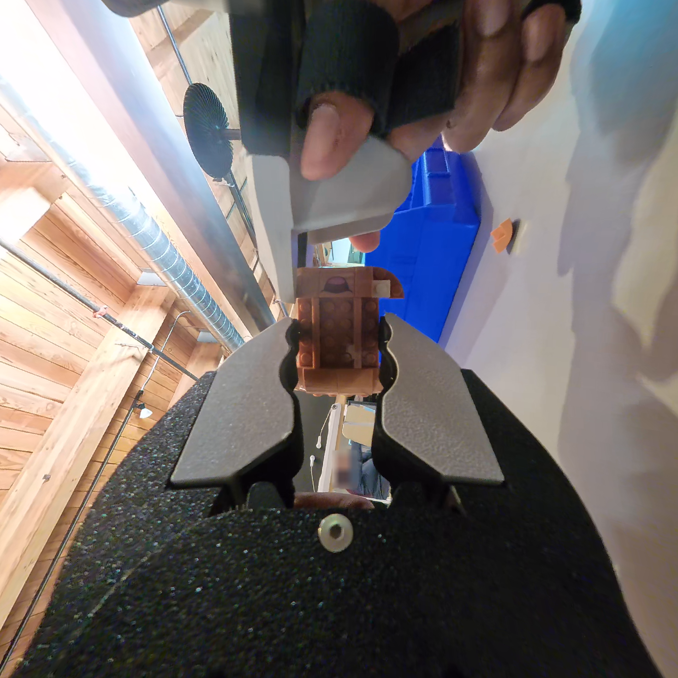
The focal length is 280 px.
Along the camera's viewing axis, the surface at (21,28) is 1.462 metres out.
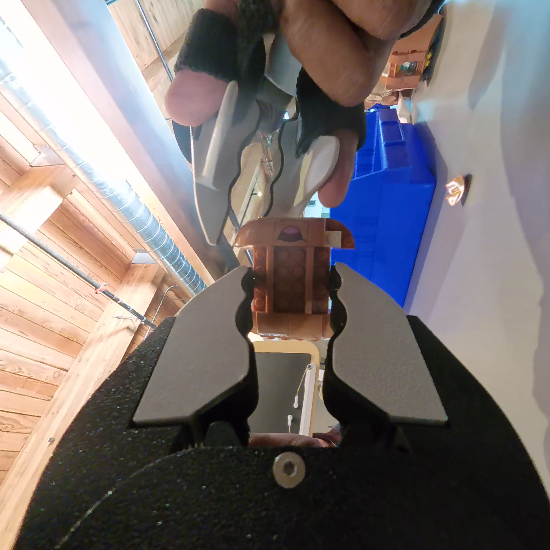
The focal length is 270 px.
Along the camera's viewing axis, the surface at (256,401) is 0.076 metres out.
